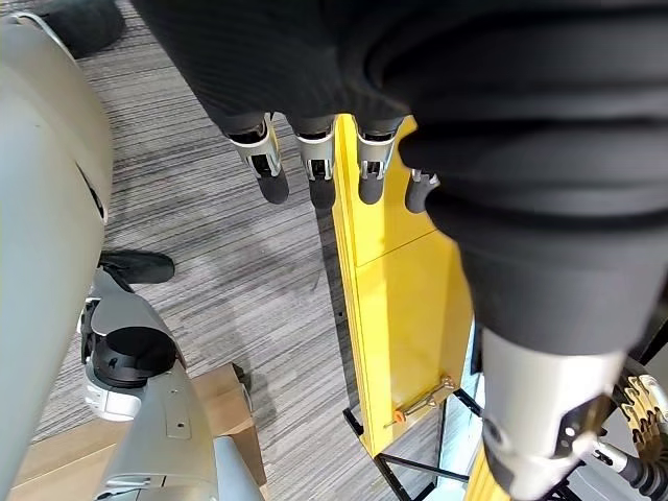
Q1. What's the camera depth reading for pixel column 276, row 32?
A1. Approx. 6.1cm.

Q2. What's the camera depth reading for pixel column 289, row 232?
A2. Approx. 77.3cm.

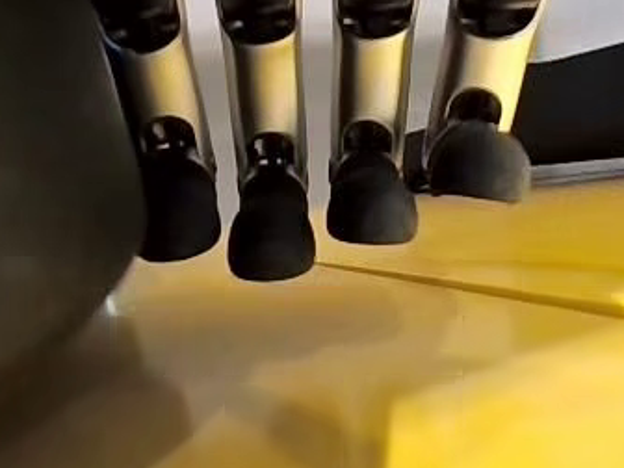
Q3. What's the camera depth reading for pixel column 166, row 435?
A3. Approx. 11.3cm.

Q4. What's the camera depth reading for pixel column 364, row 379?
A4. Approx. 12.2cm.

